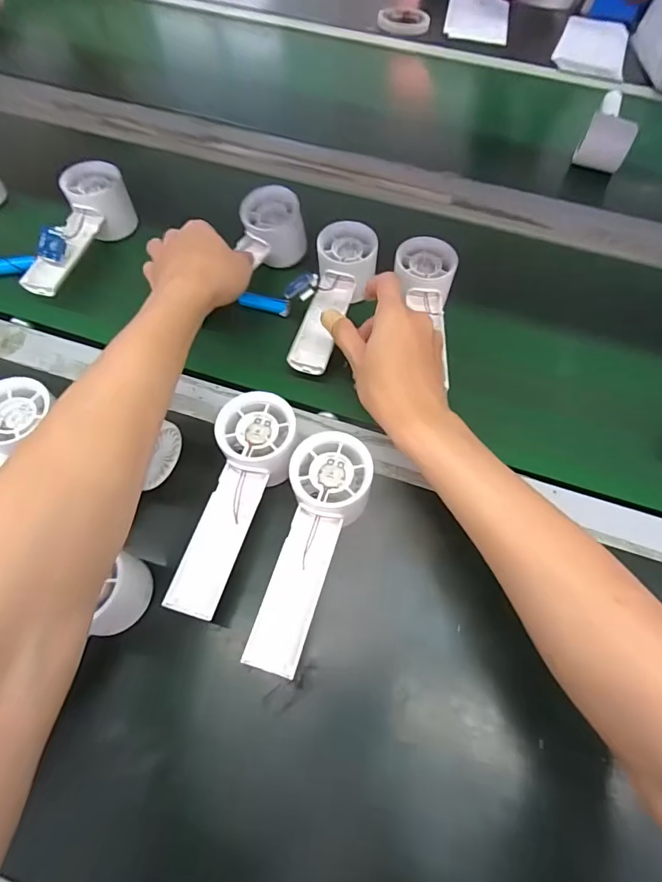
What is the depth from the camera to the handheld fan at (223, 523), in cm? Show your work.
Opposite edges: (269, 392), (202, 620)
True size across the line of sight ≈ 17.4 cm
Apparent size = √((269 - 202)² + (620 - 392)²) = 238 px
Focal length ≈ 450 px
Depth = focal length × true size / apparent size = 450 × 17.4 / 238 = 32.9 cm
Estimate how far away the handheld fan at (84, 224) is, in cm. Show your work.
Opposite edges: (105, 161), (51, 297)
True size across the line of sight ≈ 15.0 cm
Apparent size = √((105 - 51)² + (297 - 161)²) = 146 px
Depth = focal length × true size / apparent size = 450 × 15.0 / 146 = 46.2 cm
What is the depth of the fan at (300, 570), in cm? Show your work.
Opposite edges: (341, 432), (279, 677)
True size across the line of sight ≈ 17.4 cm
Apparent size = √((341 - 279)² + (677 - 432)²) = 253 px
Depth = focal length × true size / apparent size = 450 × 17.4 / 253 = 30.9 cm
